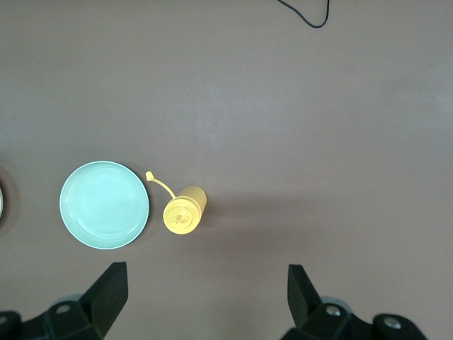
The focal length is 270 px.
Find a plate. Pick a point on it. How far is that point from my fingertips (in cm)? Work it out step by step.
Where the fingertips would meet: pixel (210, 270), depth ≈ 16.4 cm
Plate: pixel (104, 201), depth ≈ 61.7 cm
Forward = object depth - fingertip depth = 61.7 - 16.4 = 45.3 cm
Right of the fingertips ≈ -26.9 cm
Down from the fingertips ≈ 0.9 cm
Total distance = √(forward² + right² + down²) = √(45.3² + (-26.9)² + 0.9²) = 52.7 cm
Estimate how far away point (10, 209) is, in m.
0.628
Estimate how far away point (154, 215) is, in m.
0.629
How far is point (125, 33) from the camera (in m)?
0.596
